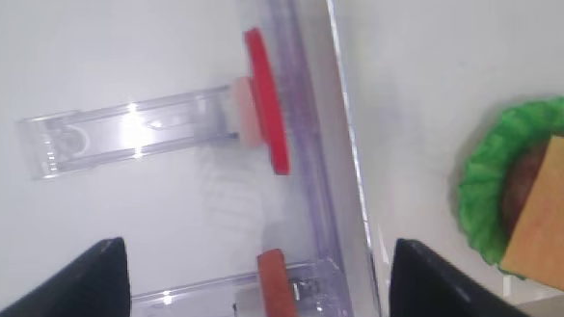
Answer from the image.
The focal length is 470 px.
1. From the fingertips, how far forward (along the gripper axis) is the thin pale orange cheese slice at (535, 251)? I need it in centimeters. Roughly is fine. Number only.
13
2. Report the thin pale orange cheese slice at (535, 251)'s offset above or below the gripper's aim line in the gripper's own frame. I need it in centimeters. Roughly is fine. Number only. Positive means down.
9
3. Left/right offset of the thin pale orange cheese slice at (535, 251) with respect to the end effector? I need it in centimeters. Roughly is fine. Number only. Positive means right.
16
